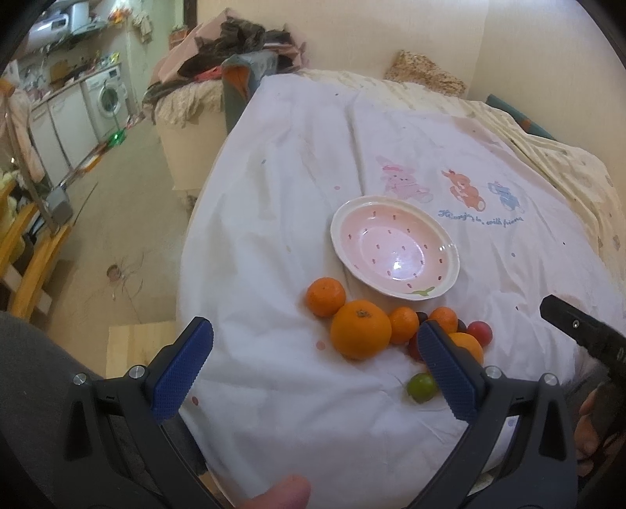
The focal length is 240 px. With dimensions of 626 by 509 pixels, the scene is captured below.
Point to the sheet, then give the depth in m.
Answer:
(430,156), 0.551 m

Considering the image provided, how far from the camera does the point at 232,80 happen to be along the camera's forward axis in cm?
42.2

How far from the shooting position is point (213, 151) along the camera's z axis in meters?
0.80

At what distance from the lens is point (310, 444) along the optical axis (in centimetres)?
16.6

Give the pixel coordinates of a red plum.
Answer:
[480,333]

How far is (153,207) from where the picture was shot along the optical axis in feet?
3.39

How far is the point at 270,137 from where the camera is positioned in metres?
0.44

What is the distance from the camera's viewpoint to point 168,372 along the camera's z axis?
0.213 feet

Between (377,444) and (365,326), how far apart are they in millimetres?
121

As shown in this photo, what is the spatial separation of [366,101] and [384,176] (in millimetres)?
459

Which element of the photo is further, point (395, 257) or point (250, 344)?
point (395, 257)

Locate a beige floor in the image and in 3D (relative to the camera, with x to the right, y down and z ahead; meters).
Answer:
(117,219), at (-1.073, -0.176, 0.979)

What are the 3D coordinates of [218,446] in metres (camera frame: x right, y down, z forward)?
(-0.090, 0.183, 0.158)

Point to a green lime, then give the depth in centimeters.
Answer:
[421,387], 19.3 centimeters

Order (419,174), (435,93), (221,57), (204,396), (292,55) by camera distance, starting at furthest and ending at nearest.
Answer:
(435,93), (292,55), (221,57), (419,174), (204,396)

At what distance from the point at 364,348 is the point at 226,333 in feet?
0.45

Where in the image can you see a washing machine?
(107,98)

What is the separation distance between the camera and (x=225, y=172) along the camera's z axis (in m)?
0.39

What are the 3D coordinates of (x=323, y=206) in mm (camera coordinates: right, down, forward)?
(14, -71, 374)

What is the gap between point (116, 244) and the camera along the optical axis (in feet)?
2.88

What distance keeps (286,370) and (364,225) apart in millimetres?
247

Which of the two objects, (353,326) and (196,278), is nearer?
(353,326)
